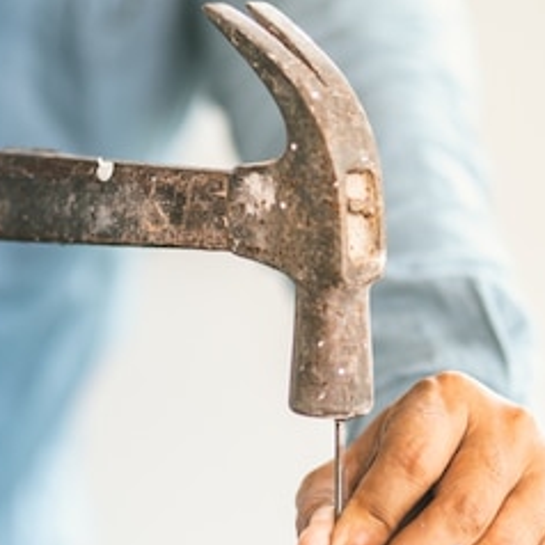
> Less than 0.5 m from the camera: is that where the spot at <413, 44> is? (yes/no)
No.
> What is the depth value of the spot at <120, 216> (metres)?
0.68 m.
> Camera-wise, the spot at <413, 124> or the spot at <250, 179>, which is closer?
The spot at <250, 179>.
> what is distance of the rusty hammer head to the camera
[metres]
0.65 m.
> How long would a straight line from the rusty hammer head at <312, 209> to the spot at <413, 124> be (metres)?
0.22 m.
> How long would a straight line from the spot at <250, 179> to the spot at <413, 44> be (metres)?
0.26 m.
